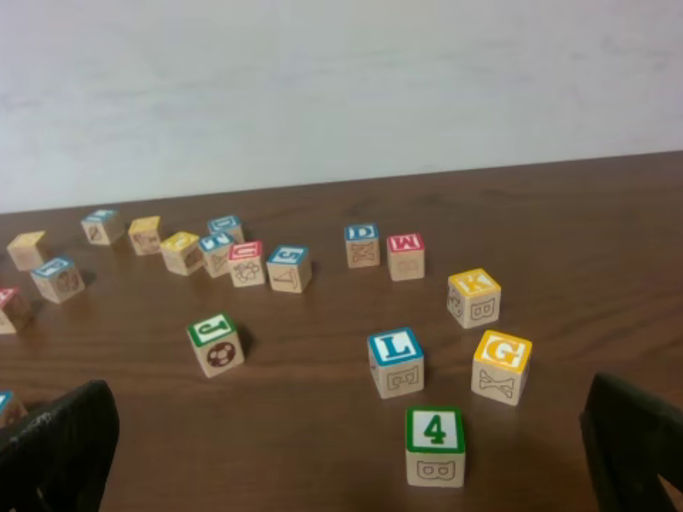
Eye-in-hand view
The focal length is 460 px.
<question>For this image, is the point at (650, 184) less than 20 centimeters away from the camera?</question>
<answer>no</answer>
<question>how much further is the point at (437, 165) than the point at (54, 440) from the cam
(Unit: cm)</question>
<answer>Roughly 54.3 centimeters.</answer>
<question>Estimate the camera's range to the point at (27, 81). (Unit: cm)</question>
<answer>Looks like 55.5 centimeters.</answer>
<question>What's the 3D distance the point at (484, 367) to the point at (480, 246)? (Unit: cm)</question>
<answer>Somewhere around 18.8 centimeters.</answer>
